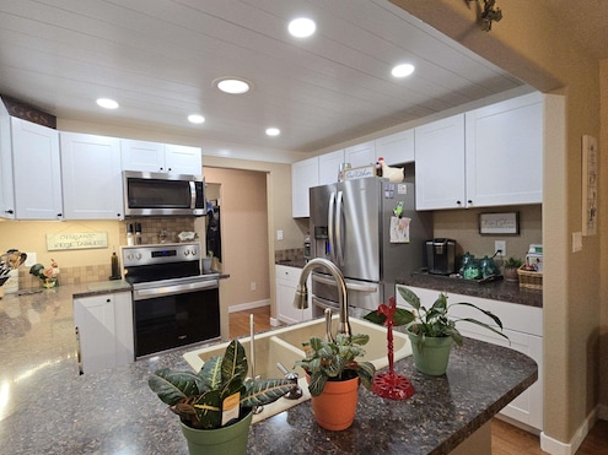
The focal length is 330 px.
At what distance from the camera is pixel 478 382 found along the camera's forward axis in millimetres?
962

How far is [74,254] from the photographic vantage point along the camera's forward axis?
292 centimetres

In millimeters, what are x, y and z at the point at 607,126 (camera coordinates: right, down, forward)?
(1917, -634, 2089)

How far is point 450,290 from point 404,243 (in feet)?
2.21

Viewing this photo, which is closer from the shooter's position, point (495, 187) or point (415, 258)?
point (495, 187)

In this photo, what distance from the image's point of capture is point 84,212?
274cm

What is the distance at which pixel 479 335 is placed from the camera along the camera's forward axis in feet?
7.21

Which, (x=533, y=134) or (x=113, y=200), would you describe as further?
(x=113, y=200)

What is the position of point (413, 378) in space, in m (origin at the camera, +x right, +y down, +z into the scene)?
(0.33, 0.46, 0.99)

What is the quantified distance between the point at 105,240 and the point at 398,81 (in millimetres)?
2880

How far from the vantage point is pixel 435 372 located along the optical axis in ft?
3.28

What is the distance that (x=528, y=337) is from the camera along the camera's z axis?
192 centimetres

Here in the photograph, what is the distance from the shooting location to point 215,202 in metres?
4.98

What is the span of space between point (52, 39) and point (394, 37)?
176 centimetres

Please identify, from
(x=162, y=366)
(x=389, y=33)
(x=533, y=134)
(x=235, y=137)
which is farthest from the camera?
(x=235, y=137)

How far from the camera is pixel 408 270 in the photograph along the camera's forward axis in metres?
2.85

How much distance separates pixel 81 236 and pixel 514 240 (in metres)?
3.66

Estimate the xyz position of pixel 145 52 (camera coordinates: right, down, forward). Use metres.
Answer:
(-0.88, -0.97, 1.84)

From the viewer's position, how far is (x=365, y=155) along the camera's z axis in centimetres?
334

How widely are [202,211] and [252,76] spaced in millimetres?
1415

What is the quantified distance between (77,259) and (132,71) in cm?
181

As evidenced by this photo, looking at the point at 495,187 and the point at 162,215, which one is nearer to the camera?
the point at 495,187

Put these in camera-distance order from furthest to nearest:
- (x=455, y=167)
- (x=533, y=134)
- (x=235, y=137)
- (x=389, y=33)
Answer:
1. (x=235, y=137)
2. (x=455, y=167)
3. (x=533, y=134)
4. (x=389, y=33)
